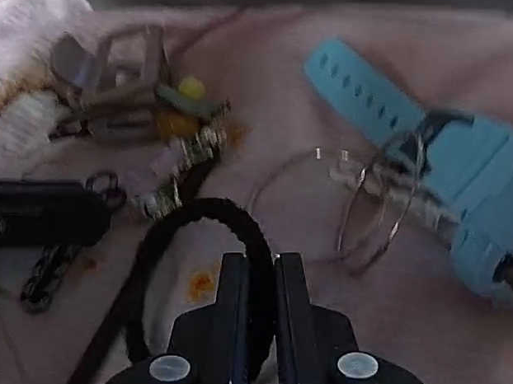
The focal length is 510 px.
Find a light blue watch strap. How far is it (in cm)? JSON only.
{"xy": [337, 73], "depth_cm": 18.1}
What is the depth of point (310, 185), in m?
0.164
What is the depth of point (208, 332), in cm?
8.9
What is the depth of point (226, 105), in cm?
20.4
